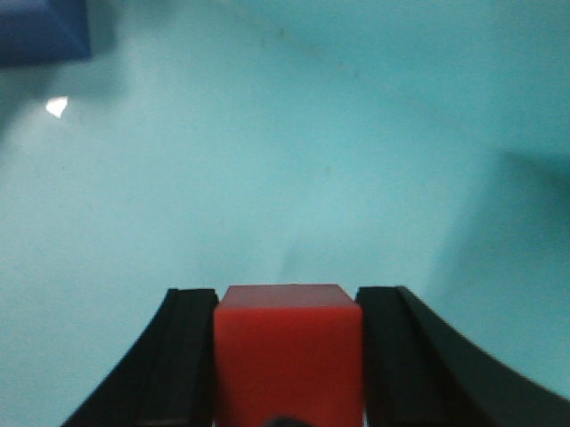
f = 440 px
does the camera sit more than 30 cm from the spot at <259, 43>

Nope

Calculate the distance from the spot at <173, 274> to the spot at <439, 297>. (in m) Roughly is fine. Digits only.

0.10

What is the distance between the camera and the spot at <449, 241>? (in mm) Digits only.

179

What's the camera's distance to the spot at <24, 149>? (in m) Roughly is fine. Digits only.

0.17

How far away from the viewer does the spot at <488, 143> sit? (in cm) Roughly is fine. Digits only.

18

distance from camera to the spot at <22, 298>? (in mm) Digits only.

165

